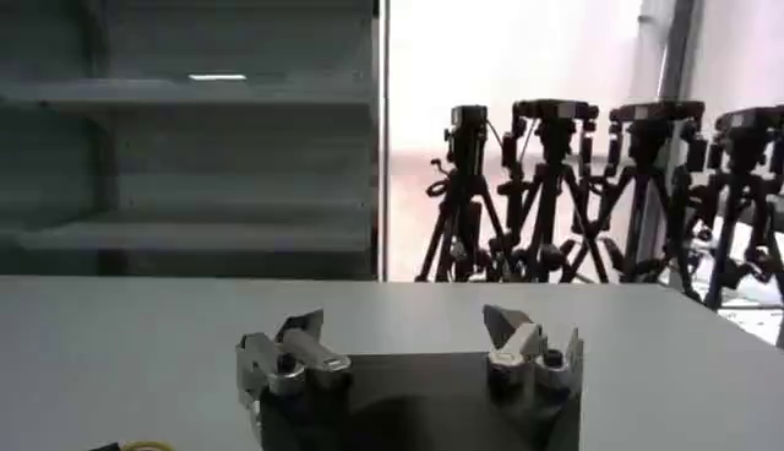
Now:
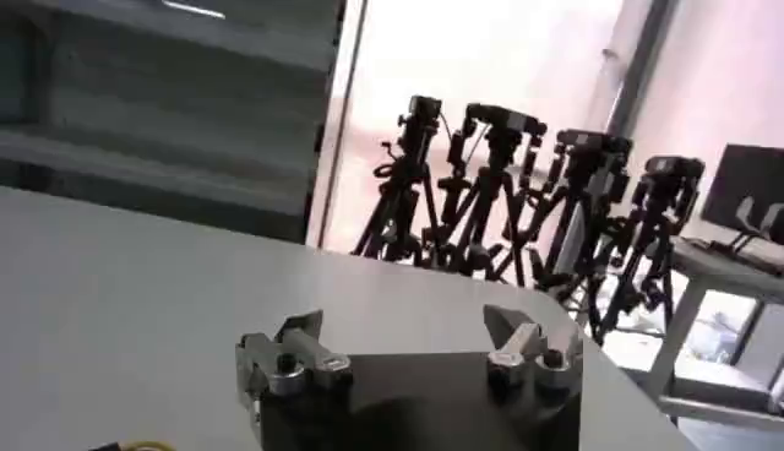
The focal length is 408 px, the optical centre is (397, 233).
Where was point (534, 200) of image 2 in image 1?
[598, 187]
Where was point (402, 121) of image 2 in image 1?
[448, 135]
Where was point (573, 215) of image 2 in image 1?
[647, 194]
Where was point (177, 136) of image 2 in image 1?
[231, 197]
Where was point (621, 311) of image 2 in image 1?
[725, 288]
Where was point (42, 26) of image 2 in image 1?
[101, 123]
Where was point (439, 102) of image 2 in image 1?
[484, 108]
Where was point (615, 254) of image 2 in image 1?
[701, 227]
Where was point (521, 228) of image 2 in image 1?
[591, 219]
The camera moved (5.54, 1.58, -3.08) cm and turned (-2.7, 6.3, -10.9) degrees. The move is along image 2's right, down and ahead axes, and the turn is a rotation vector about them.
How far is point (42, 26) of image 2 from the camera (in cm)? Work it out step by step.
In image 1: (101, 123)
Lens distortion: small
Without the rotation = (101, 123) rotated by (2.7, -6.3, 10.9) degrees = (52, 26)
Shift in x = 52 - 42 = 10 px
Pixels from centre = 52 - 397 = -345 px
Depth = (focal length * move right - pixels from centre * move ahead) / shift = (408 * 5.54 - (-345) * (-3.08)) / 10 = (2260.32 - 1062.6) / 10 = 1197.72 / 10 = 119.8 cm
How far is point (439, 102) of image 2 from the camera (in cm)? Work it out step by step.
In image 1: (484, 108)
Lens distortion: small
Without the rotation = (484, 108) rotated by (2.7, -6.3, 10.9) degrees = (463, 104)
Shift in x = 463 - 439 = 24 px
Pixels from centre = 463 - 397 = 66 px
Depth = (focal length * move right - pixels from centre * move ahead) / shift = (408 * 5.54 - 66 * (-3.08)) / 24 = (2260.32 - (-203.28)) / 24 = 2463.6 / 24 = 102.6 cm
